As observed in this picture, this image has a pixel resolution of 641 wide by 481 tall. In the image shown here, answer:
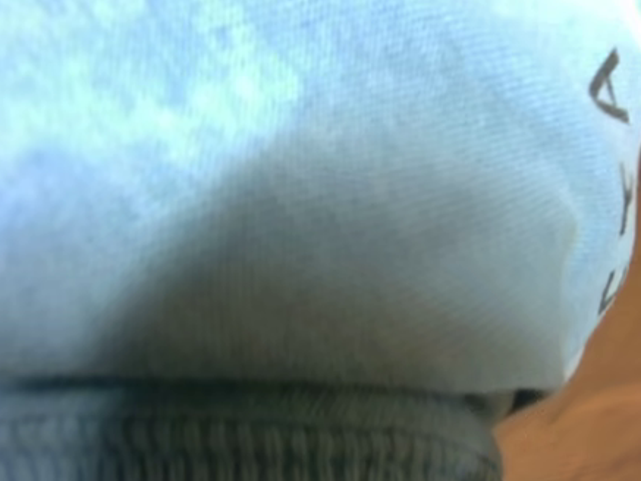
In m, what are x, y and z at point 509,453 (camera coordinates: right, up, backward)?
(0.166, -0.187, -0.399)

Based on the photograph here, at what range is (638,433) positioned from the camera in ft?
1.325

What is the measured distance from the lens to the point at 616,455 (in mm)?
397

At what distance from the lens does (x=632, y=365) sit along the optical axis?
423 mm

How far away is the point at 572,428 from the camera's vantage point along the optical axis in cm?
40.3

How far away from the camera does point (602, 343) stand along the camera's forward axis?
0.428 metres

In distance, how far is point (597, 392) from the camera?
41.4 cm

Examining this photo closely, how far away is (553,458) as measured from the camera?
39.6cm

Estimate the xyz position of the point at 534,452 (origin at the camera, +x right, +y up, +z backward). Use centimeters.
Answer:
(18.8, -18.6, -39.8)

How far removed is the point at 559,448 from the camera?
1.308 ft

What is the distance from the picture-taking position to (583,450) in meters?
0.398
